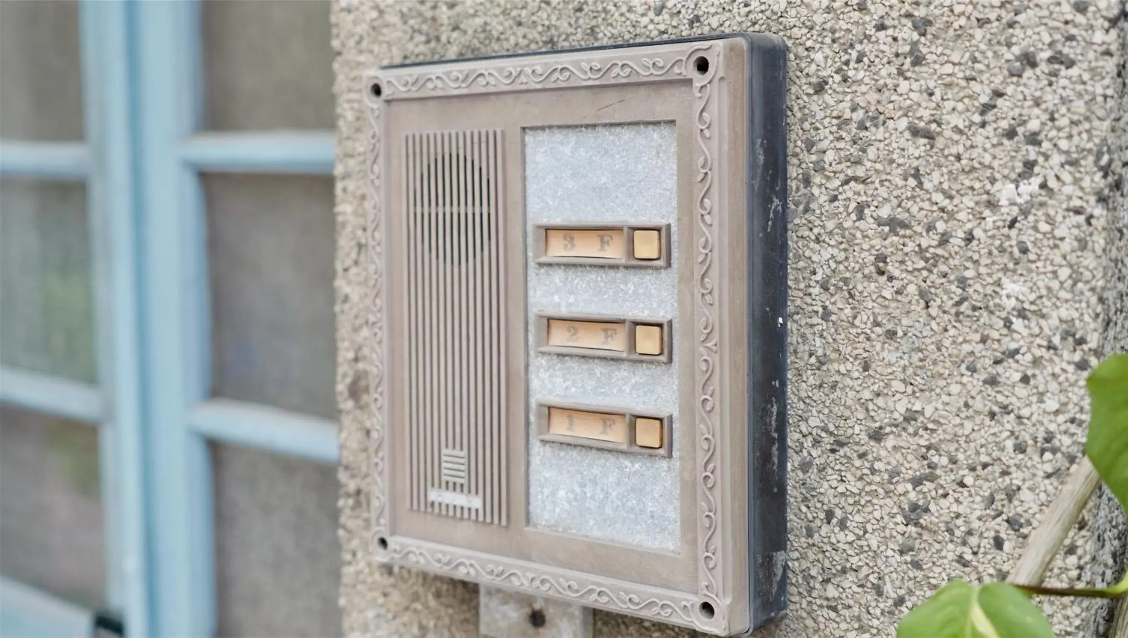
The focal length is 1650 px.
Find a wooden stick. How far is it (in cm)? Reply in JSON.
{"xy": [1057, 526], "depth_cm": 60.7}
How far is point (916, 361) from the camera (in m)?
0.658
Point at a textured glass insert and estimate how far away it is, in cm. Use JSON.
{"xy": [602, 197], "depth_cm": 69.7}
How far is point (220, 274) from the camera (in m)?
1.044
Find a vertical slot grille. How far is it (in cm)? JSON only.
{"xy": [455, 326], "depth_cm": 74.7}
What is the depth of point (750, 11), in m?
0.694
